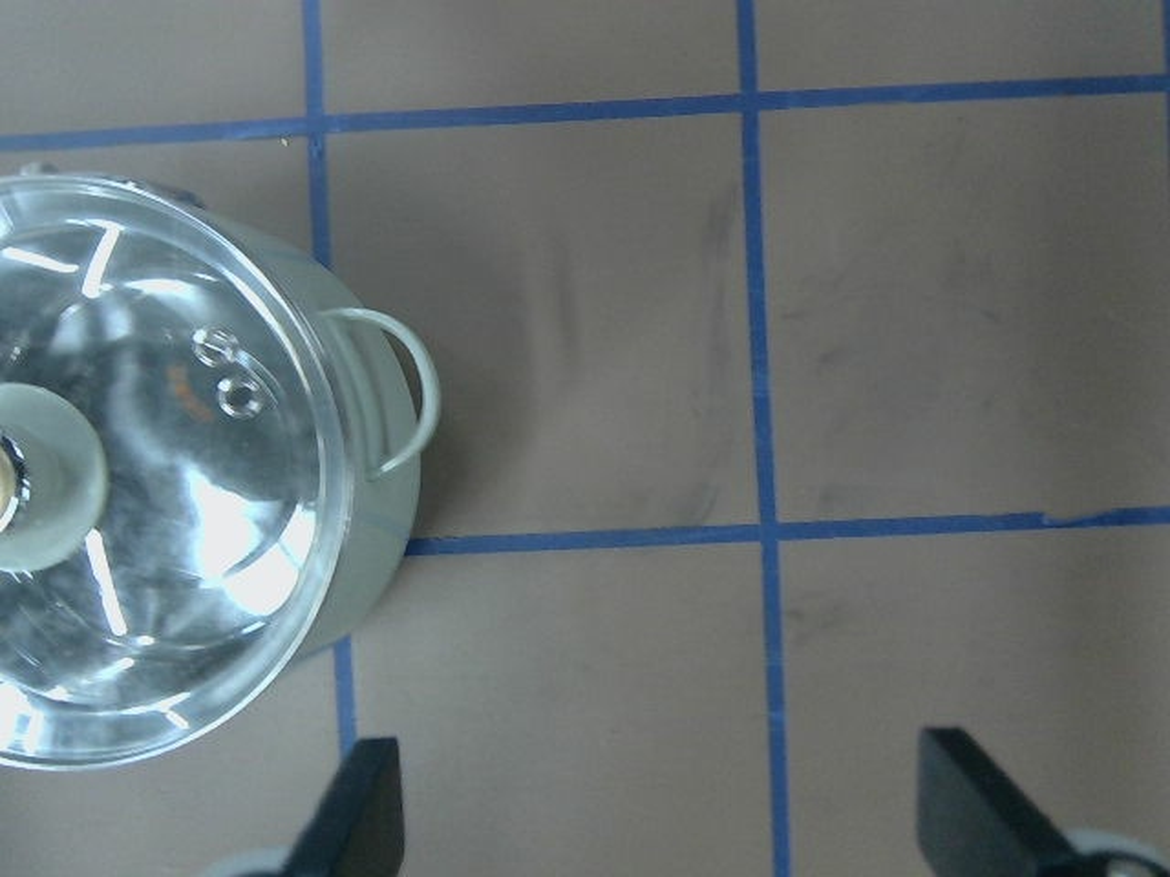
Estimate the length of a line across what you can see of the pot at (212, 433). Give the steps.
Actual size ≈ 21.2 cm
Opposite edges: (219, 218), (219, 724)
Size in the image = 724 - 218 = 506 px
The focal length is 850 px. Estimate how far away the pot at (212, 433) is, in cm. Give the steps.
Depth = focal length × actual size / size in the image = 850 × 21.2 / 506 = 35.6 cm
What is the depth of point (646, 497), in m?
0.47
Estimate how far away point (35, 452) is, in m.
0.31
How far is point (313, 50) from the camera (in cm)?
46.9
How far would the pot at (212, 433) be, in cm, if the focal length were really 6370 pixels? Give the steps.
Depth = focal length × actual size / size in the image = 6370 × 21.2 / 506 = 266.9 cm
